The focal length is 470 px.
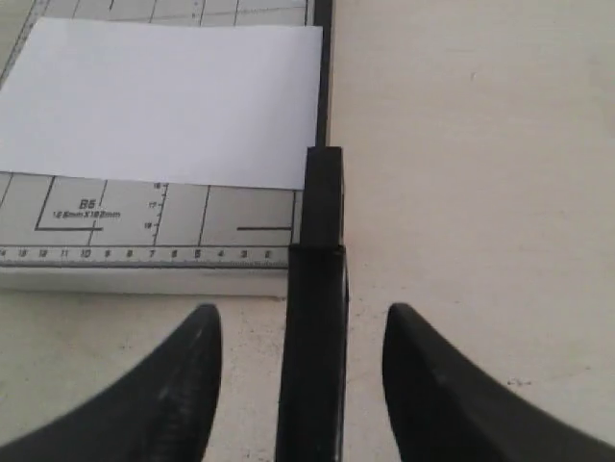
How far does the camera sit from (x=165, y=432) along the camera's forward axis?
2.93 inches

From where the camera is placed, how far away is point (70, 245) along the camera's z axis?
0.212 m

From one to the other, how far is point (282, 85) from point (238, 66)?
0.093ft

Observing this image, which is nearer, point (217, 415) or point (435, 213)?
point (217, 415)

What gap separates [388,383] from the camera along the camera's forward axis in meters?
0.113

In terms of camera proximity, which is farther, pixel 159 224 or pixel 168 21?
pixel 168 21

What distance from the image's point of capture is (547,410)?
187 millimetres

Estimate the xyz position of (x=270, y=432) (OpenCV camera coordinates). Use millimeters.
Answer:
(-15, 93, 199)

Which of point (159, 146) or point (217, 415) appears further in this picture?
point (159, 146)

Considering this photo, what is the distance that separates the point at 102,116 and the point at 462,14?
0.221m

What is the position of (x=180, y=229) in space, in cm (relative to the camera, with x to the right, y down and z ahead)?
(-5.5, 0.8, 20.7)

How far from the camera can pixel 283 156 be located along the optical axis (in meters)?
0.218

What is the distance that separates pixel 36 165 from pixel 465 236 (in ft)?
0.696

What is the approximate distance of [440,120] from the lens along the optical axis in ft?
0.856

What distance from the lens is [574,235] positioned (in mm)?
219

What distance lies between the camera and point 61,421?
68 mm

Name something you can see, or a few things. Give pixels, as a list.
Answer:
- cutter blade [322, 290]

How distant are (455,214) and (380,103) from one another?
0.081m
